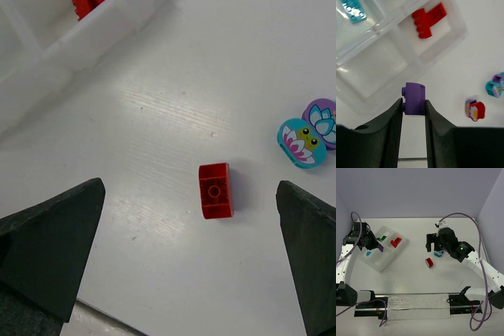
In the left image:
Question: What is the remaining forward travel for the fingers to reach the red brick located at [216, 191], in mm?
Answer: Around 100 millimetres to go.

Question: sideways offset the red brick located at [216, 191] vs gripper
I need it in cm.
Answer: Maybe 2.3 centimetres to the right.

